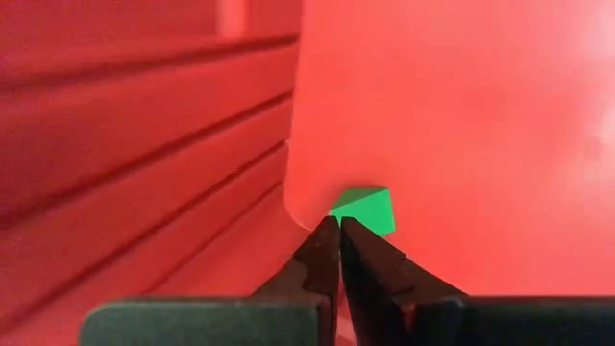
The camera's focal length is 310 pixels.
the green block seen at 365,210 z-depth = 7.3 in
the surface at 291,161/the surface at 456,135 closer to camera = the surface at 456,135
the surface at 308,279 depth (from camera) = 2.5 in
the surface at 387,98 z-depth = 6.8 in
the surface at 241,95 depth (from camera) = 5.7 in
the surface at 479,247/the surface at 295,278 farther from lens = the surface at 479,247
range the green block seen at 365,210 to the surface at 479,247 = 2.8 in
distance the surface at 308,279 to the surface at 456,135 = 5.3 in
